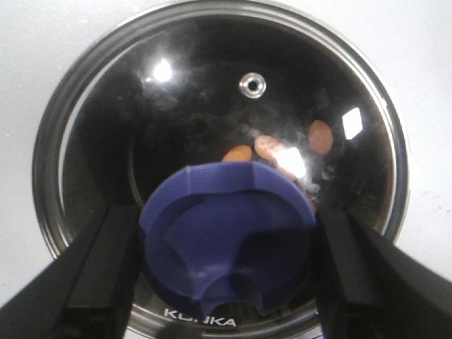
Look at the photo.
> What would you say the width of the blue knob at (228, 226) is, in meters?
To fit around the blue knob at (228, 226), the fingers should spread 0.048 m.
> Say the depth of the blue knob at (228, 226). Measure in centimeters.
From the viewpoint of this photo, the blue knob at (228, 226) is 9.9 cm away.
